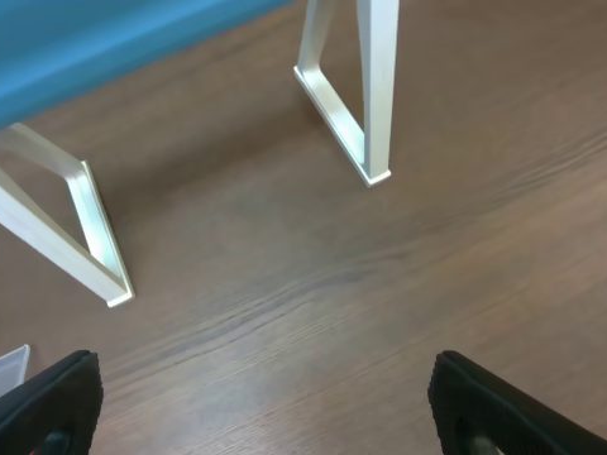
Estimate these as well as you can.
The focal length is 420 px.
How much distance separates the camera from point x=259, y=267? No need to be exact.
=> 41 cm.
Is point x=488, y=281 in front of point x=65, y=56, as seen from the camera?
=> Nope.
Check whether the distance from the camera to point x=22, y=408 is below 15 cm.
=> Yep.
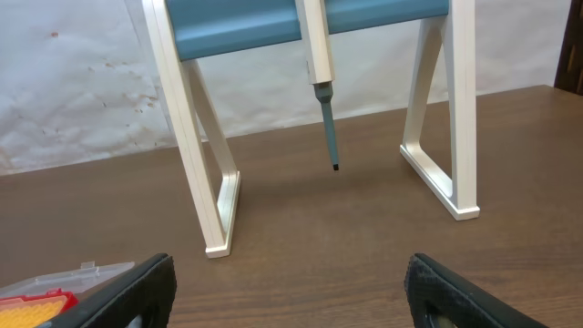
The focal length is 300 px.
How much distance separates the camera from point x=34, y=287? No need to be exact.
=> 34 cm.
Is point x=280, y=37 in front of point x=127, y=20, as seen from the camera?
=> Yep.
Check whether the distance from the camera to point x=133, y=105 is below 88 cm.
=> Yep.
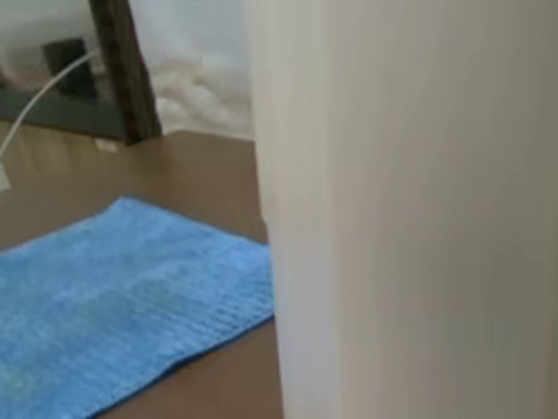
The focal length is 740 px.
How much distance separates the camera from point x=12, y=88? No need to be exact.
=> 146 cm.
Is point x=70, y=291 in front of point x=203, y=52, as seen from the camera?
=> Yep.
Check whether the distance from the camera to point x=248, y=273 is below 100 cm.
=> Yep.
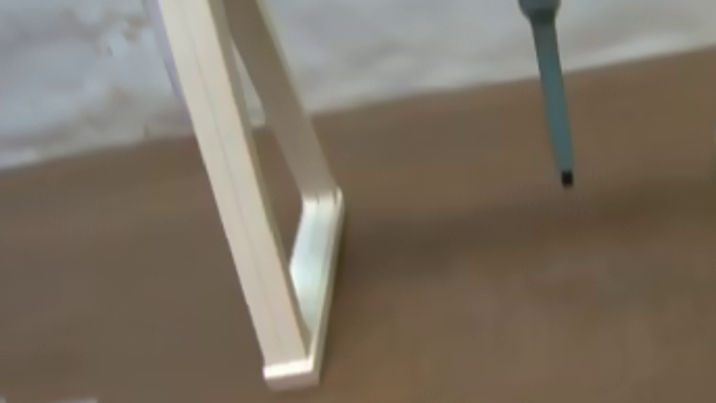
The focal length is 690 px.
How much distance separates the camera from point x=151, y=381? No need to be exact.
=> 38 cm.
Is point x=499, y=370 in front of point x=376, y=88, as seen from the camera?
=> Yep.
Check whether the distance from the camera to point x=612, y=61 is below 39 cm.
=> Nope.
